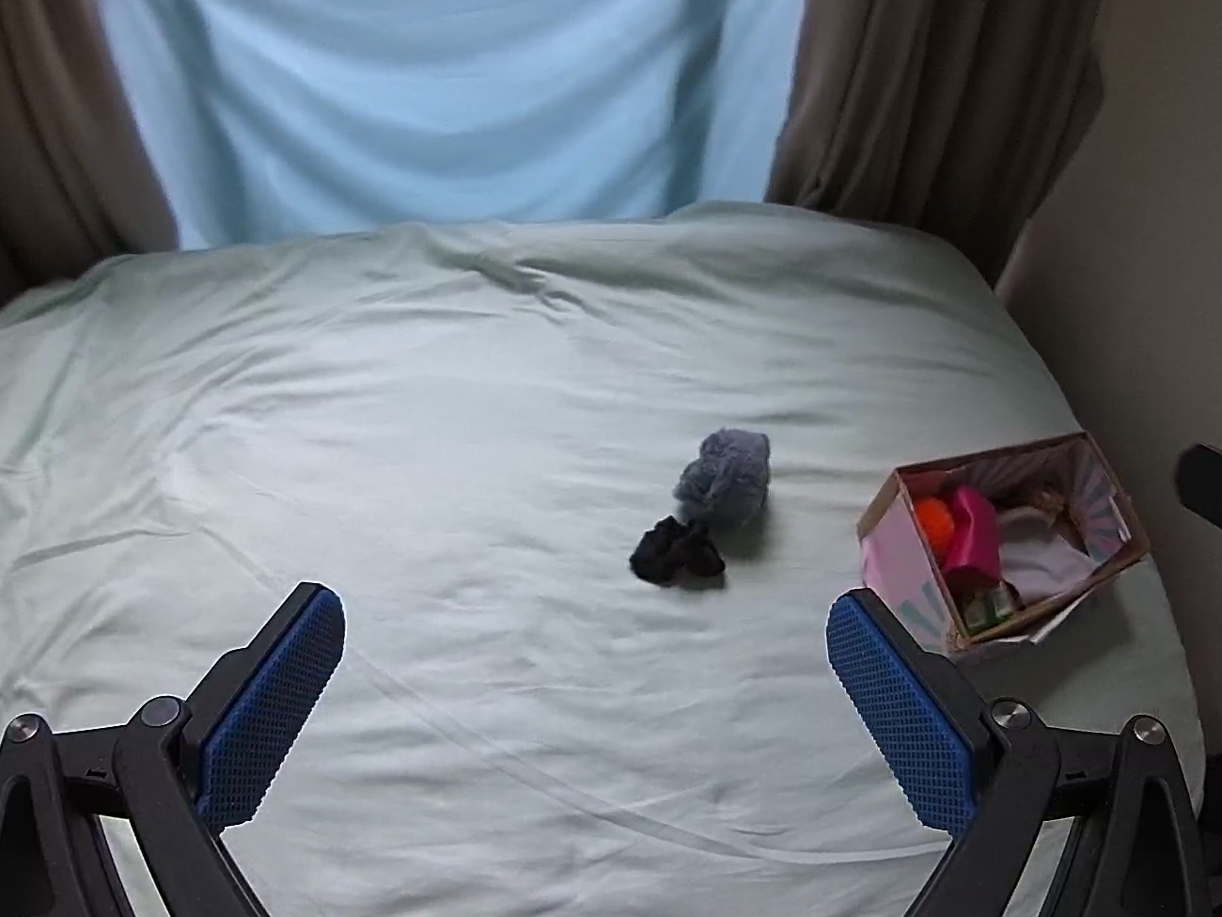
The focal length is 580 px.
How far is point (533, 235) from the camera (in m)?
0.754
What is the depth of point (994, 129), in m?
0.757
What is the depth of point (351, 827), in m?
0.343
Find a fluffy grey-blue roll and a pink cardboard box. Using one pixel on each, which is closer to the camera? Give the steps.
Fluffy grey-blue roll: at (726, 484), depth ≈ 49.4 cm
Pink cardboard box: at (903, 574), depth ≈ 44.1 cm
Comparison: 44.1 < 49.4
Closer to the camera: pink cardboard box
